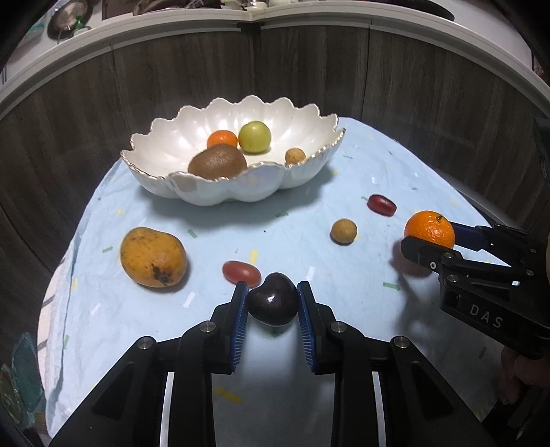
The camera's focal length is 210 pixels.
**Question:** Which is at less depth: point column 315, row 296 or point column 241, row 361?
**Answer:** Point column 241, row 361.

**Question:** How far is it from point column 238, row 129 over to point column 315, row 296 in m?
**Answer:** 0.309 metres.

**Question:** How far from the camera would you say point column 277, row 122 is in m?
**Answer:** 0.328 metres.

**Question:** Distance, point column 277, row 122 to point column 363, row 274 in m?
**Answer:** 0.288 metres.

